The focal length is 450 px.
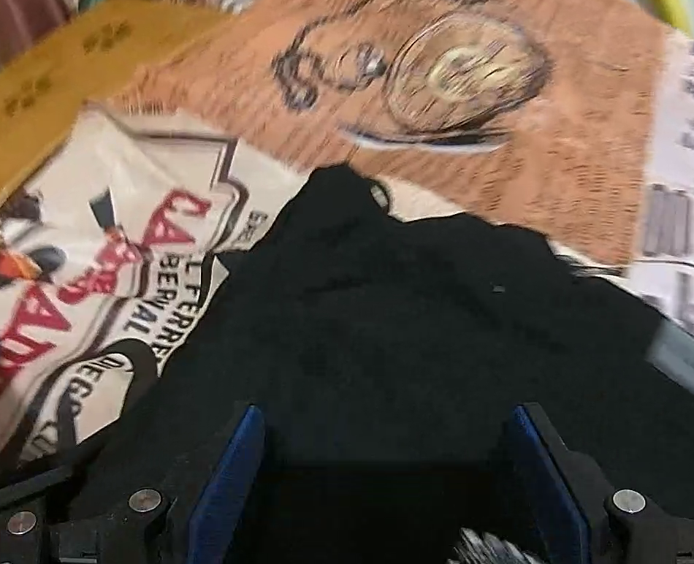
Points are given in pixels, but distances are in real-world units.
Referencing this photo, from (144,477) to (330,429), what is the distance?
0.057m

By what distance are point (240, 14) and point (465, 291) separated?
384 millimetres

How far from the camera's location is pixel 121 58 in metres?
0.429

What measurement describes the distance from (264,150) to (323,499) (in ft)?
0.773

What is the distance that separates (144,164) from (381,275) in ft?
0.679

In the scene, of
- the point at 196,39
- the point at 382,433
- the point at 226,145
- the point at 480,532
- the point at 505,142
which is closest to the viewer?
the point at 480,532

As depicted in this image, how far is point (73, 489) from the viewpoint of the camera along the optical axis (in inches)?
4.30

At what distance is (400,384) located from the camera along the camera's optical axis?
126 millimetres

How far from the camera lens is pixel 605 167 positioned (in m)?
0.226

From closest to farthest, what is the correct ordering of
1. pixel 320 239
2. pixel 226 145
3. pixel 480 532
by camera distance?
pixel 480 532 → pixel 320 239 → pixel 226 145

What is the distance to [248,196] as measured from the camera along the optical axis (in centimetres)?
27.5

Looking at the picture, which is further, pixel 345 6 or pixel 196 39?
pixel 196 39

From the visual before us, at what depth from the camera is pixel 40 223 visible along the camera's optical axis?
8.66 inches

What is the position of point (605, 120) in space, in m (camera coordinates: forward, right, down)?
(0.244, 0.165, -0.107)

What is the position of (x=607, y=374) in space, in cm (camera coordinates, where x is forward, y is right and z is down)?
(11.8, 7.9, 2.8)

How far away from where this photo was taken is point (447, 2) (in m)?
0.324

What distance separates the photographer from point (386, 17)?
1.123 feet

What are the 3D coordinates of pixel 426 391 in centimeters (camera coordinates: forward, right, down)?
(12.3, 2.2, 3.1)

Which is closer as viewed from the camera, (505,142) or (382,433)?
(382,433)

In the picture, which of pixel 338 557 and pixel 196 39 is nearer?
pixel 338 557

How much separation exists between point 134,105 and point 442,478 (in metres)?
0.327

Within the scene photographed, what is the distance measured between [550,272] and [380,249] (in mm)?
61

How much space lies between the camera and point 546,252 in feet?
0.499
